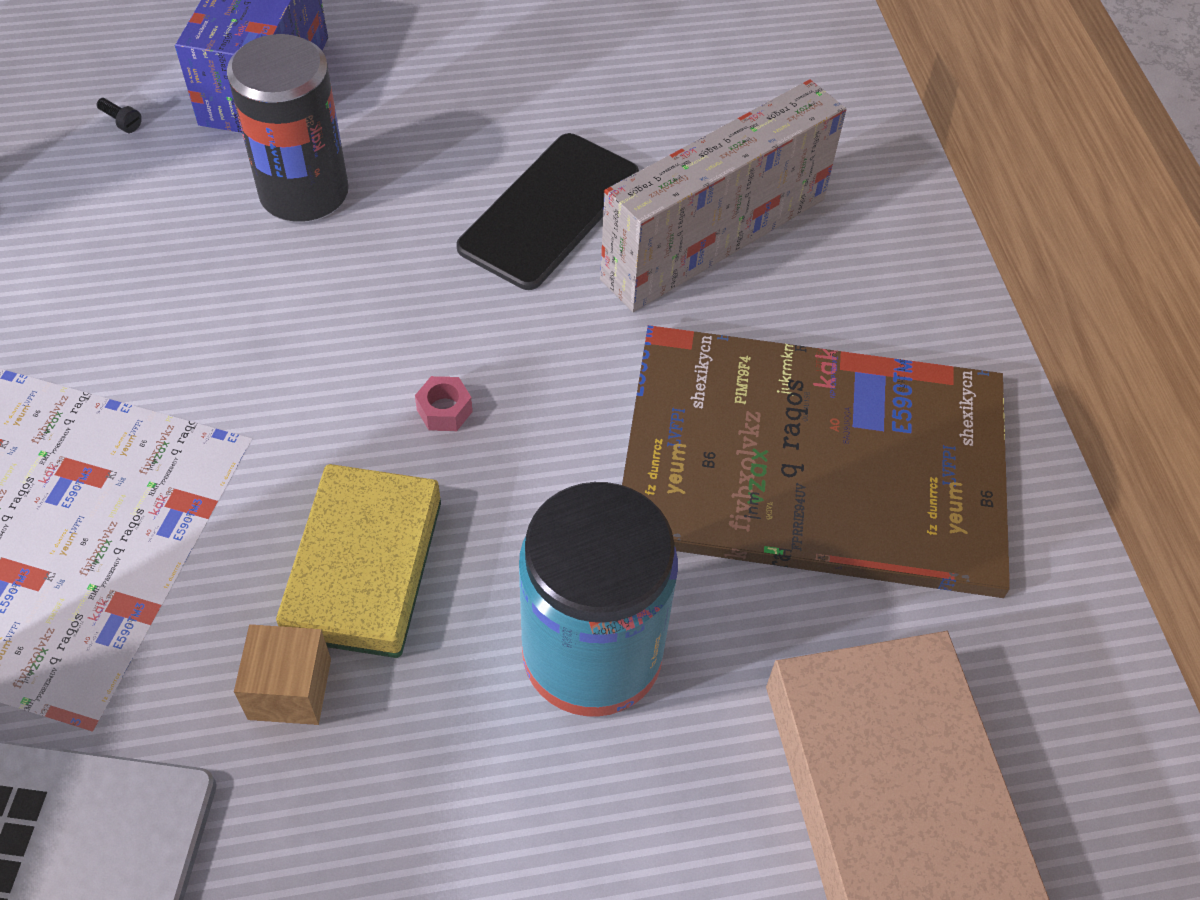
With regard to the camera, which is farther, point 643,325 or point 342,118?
point 342,118

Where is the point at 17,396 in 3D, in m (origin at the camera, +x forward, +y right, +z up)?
(0.865, -0.385, 0.035)

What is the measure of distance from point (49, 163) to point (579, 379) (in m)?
0.443

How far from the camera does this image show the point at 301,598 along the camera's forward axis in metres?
0.762

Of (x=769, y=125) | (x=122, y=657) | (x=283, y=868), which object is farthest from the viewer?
(x=769, y=125)

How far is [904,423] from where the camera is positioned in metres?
0.862

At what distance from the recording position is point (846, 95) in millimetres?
1054

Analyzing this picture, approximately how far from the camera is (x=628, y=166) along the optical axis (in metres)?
0.990

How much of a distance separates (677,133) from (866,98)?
0.160 metres

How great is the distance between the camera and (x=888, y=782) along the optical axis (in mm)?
698

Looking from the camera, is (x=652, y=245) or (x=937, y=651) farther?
(x=652, y=245)

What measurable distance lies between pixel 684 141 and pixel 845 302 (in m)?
0.193

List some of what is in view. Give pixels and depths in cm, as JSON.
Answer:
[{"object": "sponge", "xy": [362, 559], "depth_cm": 77.7}, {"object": "nut", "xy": [443, 391], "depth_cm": 86.9}]

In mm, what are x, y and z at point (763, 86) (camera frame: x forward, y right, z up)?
(1056, 132, 293)

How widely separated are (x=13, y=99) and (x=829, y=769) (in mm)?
796

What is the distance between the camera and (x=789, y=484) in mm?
832

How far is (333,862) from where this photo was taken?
2.310 feet

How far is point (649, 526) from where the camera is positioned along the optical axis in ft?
2.202
